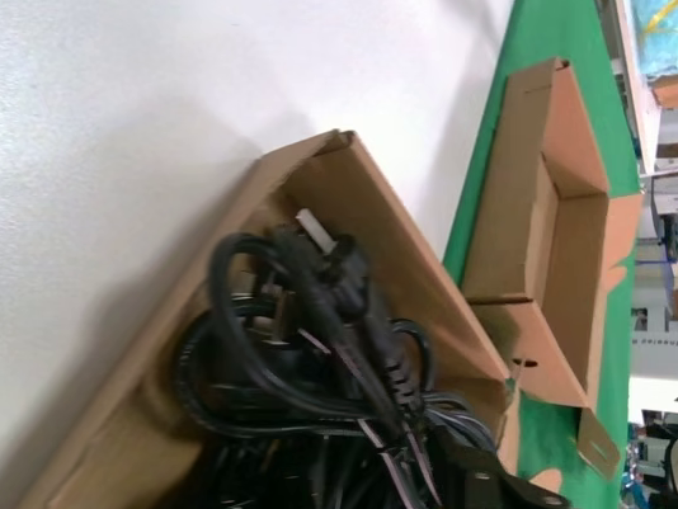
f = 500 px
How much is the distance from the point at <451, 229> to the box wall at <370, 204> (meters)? 0.187
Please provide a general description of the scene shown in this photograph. An open cardboard box filled with coiled dark cables, including what appear to be power plugs, is seen from close above. A second open cardboard box, which appears to be empty, lies to the right on a green surface beside a smooth white area. Further assorted items are visible in the background along the right edge.
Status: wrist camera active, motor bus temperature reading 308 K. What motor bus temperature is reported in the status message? 308 K
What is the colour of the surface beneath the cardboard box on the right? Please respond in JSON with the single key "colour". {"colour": "green"}
